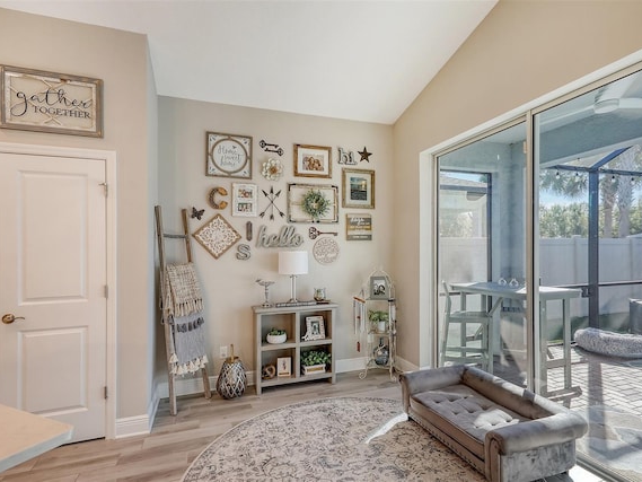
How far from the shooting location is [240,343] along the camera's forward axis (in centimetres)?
357

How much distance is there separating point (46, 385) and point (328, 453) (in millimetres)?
2062

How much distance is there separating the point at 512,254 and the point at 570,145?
88 centimetres

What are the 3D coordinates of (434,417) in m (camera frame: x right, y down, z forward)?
(0.77, 1.18, 2.29)

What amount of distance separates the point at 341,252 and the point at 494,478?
2.50 m

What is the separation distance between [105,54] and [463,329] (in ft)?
12.5

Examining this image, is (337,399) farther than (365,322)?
No

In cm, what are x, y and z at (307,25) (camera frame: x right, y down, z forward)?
(-10, -171, 274)

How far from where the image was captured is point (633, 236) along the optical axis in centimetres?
195

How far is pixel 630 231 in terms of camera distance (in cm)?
197

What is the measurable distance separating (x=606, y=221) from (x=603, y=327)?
67cm

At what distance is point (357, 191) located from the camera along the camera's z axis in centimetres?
399

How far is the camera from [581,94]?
216 cm

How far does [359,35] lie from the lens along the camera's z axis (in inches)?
112

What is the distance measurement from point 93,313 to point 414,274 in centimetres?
294

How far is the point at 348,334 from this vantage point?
3966 mm

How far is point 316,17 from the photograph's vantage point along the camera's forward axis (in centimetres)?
267

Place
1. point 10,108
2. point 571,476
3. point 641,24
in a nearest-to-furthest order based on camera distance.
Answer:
point 641,24 → point 571,476 → point 10,108

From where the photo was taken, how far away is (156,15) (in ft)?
8.44

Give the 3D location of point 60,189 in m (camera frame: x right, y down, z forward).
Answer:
(-1.88, -0.37, 2.55)

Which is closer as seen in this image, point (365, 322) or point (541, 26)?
point (541, 26)

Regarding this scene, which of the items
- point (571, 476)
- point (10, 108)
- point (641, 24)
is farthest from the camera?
point (10, 108)

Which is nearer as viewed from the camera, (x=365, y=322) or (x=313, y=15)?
(x=313, y=15)
